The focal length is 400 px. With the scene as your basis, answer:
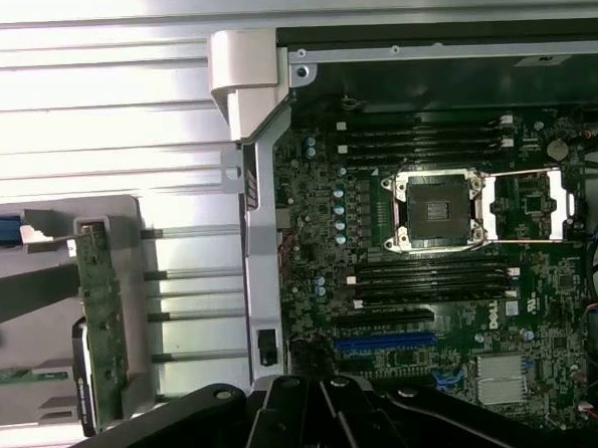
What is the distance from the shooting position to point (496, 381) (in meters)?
0.365

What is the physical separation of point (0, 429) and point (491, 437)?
0.456 metres

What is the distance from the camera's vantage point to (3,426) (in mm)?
362

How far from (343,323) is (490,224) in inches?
6.28

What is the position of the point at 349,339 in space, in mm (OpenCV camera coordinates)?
(46, 106, 361)

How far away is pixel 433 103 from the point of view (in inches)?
13.65

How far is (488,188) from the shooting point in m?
0.356

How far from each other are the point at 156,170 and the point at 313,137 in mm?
150

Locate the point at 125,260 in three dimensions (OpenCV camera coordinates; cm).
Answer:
(-16.2, 3.4, 36.4)

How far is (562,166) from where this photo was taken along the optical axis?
0.369 meters

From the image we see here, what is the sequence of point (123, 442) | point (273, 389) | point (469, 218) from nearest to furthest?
point (123, 442) → point (273, 389) → point (469, 218)

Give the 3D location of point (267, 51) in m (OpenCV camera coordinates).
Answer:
(-0.016, -0.090, 0.207)

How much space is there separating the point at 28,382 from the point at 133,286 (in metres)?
0.118

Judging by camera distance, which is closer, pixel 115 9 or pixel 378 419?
pixel 378 419

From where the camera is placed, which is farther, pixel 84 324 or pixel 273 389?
pixel 84 324

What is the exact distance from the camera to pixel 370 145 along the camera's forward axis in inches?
14.10

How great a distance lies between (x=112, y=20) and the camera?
36.7 centimetres

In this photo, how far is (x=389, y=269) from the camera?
14.22 inches

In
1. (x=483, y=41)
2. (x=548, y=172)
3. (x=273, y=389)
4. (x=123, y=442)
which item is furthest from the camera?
(x=548, y=172)

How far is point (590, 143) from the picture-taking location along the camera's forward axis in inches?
14.92

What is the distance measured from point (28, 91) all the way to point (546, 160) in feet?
1.598

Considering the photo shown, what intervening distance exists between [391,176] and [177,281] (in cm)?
22.2

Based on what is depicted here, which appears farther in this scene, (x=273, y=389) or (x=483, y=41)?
(x=483, y=41)
